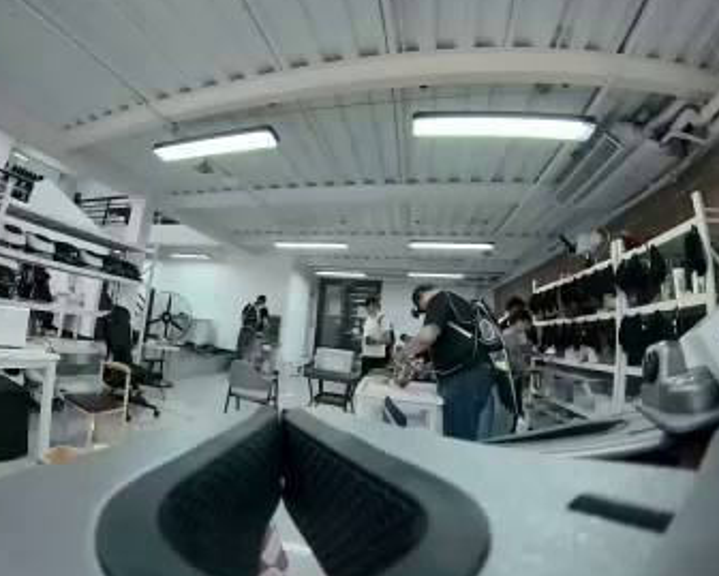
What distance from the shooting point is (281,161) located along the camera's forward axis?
3.23 meters

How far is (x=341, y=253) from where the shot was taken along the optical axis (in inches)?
207.59

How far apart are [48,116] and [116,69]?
1282mm

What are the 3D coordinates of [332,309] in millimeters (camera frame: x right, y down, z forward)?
(-467, 386, 5767)

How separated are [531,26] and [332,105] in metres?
1.50

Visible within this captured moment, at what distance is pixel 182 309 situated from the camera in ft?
15.12

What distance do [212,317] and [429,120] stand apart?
4875 millimetres

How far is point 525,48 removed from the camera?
5.432 feet

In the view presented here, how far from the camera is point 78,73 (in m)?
1.52

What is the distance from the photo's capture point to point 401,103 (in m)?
2.29

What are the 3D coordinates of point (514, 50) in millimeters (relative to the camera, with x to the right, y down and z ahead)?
(1030, -1400, 1662)

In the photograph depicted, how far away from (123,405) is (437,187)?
12.337ft

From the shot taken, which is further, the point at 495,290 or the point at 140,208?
the point at 495,290

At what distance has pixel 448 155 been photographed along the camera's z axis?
3.06 meters

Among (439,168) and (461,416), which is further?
(439,168)

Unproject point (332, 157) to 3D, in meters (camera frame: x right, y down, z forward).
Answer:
(-0.240, -1.342, 3.149)

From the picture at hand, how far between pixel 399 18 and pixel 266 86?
0.97 metres

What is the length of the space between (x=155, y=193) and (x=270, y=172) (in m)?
1.92

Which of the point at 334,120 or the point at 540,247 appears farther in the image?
the point at 540,247

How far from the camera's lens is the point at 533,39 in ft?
5.23

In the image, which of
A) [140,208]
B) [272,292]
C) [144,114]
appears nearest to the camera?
[144,114]

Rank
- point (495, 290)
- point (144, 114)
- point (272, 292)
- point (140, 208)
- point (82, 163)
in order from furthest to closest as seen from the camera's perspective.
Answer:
point (495, 290), point (272, 292), point (140, 208), point (82, 163), point (144, 114)

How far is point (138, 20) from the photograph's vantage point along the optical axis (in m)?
1.23
